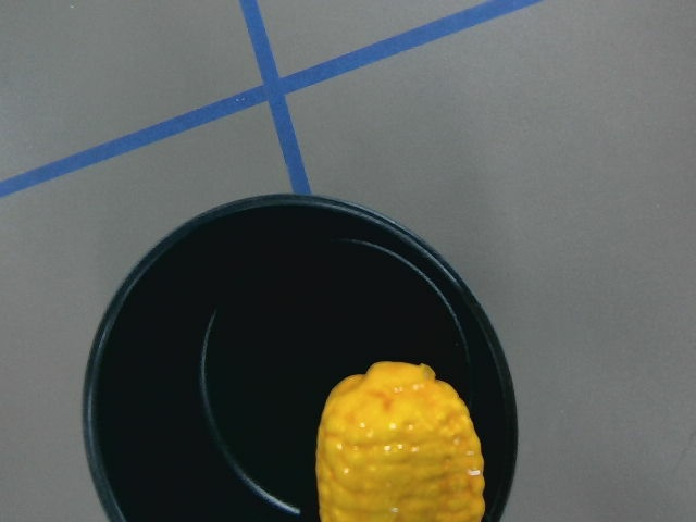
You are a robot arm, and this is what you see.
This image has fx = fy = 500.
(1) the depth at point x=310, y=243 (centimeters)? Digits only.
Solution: 26.5
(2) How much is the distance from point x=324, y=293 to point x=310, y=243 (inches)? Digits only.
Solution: 1.1
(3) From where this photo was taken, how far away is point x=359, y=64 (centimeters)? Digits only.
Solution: 28.1
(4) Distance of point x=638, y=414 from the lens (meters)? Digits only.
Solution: 0.249
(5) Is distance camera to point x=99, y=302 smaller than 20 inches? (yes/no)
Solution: Yes
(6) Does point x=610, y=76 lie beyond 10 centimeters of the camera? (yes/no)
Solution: Yes
